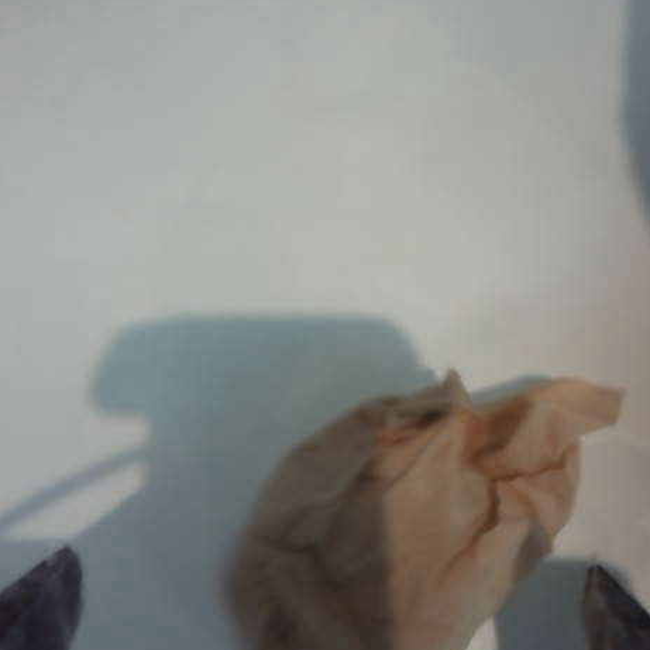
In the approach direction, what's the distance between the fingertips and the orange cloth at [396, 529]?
20 mm
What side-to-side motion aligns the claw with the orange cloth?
10 mm right
